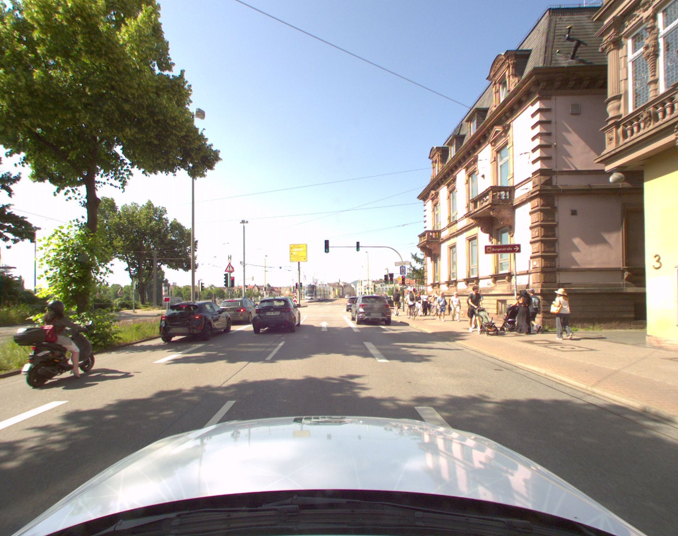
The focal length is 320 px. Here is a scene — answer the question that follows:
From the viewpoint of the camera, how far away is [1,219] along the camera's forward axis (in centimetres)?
2689

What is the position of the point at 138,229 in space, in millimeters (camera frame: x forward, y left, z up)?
(38075, 24671, 4596)

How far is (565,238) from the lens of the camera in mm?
13958

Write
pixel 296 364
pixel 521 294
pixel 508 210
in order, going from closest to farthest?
1. pixel 296 364
2. pixel 521 294
3. pixel 508 210

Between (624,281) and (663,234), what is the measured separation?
5.90 meters

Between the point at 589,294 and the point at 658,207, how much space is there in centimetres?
548

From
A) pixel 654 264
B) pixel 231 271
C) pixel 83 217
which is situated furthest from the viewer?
pixel 231 271

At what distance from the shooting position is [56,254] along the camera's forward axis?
29.6 ft

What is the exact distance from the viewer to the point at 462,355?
27.1 feet

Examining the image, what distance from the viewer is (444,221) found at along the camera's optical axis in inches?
979

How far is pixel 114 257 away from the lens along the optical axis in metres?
9.97

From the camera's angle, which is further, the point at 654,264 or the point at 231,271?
the point at 231,271

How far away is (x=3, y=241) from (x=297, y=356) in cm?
3845

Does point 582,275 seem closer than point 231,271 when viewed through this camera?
Yes

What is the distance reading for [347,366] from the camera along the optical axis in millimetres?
6802

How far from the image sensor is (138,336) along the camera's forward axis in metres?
11.5

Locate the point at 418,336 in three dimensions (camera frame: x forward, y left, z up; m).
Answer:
(11.89, -2.85, -2.52)

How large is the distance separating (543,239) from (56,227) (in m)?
17.9

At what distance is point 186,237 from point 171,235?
2.08m

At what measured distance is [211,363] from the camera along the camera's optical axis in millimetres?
7139

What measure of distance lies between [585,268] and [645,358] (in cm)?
734

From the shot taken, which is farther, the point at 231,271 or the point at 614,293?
the point at 231,271

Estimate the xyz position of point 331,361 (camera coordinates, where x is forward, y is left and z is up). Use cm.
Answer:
(724, 20, -213)
